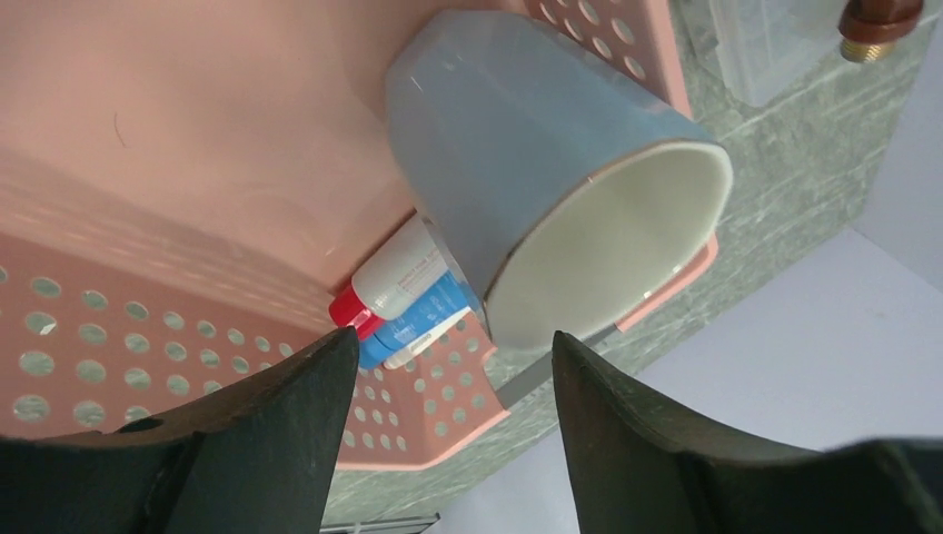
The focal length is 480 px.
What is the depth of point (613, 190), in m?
0.169
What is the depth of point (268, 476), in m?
0.087
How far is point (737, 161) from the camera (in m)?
0.359
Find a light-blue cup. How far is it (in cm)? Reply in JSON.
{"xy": [534, 167], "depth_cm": 11.6}
